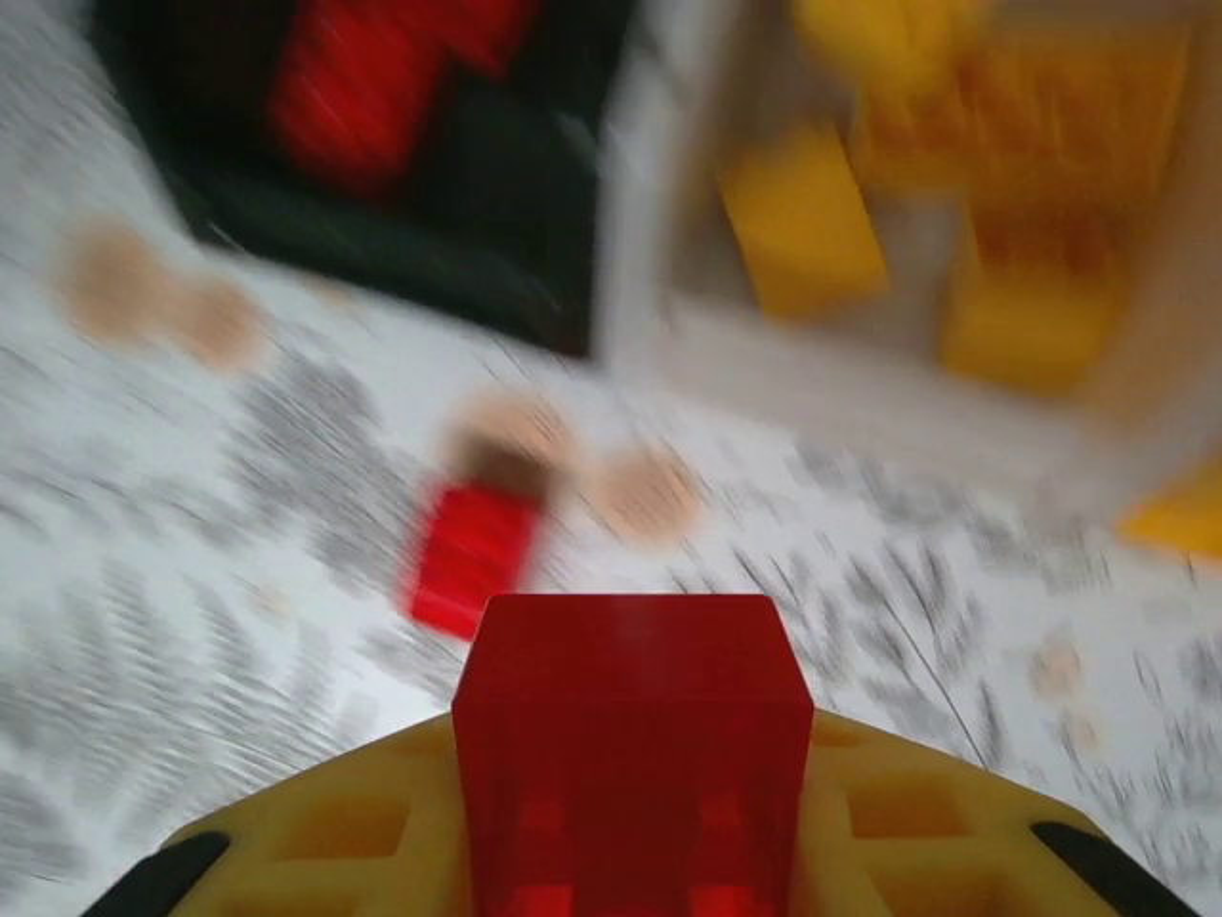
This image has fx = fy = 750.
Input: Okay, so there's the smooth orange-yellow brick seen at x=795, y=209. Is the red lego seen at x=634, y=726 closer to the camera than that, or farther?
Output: closer
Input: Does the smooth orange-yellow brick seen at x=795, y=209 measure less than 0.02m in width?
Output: No.
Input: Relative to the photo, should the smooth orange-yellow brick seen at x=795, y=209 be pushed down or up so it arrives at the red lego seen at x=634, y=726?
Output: down
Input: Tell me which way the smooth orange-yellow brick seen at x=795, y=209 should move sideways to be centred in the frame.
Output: left
